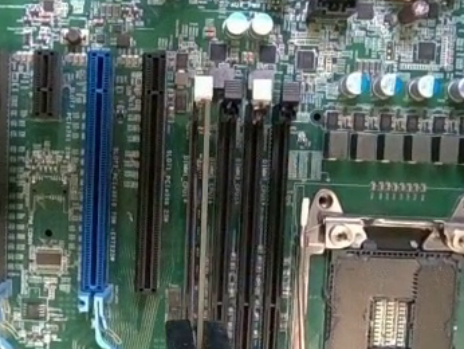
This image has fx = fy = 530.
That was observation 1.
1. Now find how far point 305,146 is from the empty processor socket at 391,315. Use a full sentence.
distance from the empty processor socket at 391,315 to point 305,146 is roughly 7.4 centimetres
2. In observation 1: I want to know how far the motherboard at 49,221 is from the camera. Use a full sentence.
The motherboard at 49,221 lies at roughly 19.7 centimetres from the camera.
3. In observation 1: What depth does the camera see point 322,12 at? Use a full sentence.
The distance from the camera to point 322,12 comes out to 20.1 centimetres.
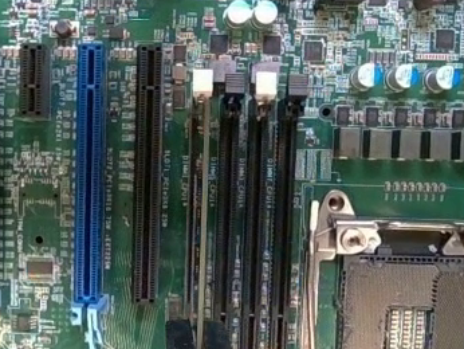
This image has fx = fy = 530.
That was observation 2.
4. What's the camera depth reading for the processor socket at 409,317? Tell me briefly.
The processor socket at 409,317 sits 19.9 centimetres from the camera.
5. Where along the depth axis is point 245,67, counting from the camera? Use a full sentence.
The estimated depth of point 245,67 from the camera is 19.0 centimetres.
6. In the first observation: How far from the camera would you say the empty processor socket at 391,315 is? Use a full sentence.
The camera depth at the empty processor socket at 391,315 is 21.4 centimetres.
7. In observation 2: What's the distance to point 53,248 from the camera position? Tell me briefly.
From the lens, point 53,248 is about 18.4 centimetres away.
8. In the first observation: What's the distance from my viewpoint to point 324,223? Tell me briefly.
The distance from the camera to point 324,223 is 20.5 centimetres.
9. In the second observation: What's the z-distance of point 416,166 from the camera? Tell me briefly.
Point 416,166 is at a depth of 19.8 centimetres.
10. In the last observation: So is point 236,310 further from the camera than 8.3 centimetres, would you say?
Yes.
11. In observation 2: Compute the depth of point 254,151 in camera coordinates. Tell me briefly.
The camera depth at point 254,151 is 18.8 centimetres.
